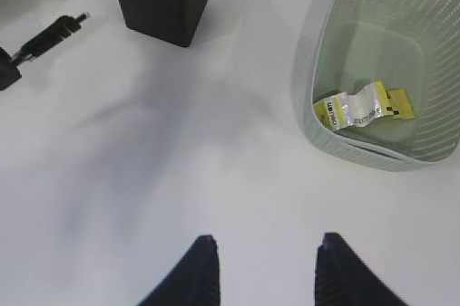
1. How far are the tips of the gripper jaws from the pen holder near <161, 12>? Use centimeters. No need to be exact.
38 cm
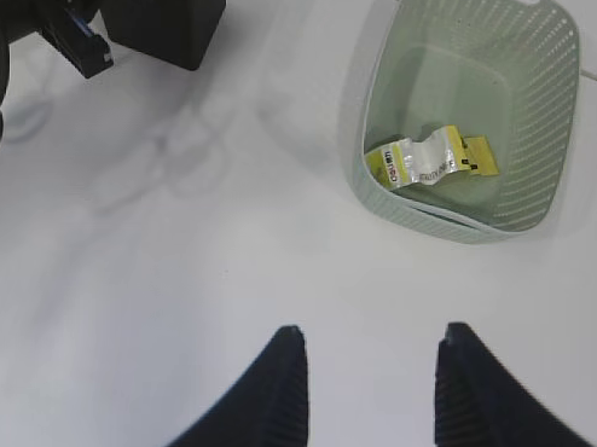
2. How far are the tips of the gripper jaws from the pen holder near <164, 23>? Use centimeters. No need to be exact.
39 cm
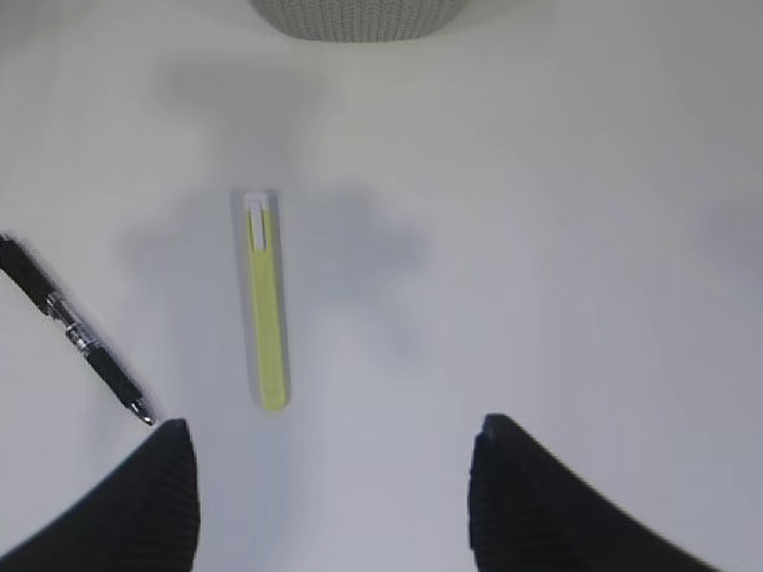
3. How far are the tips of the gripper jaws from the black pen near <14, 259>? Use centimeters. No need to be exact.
33 cm
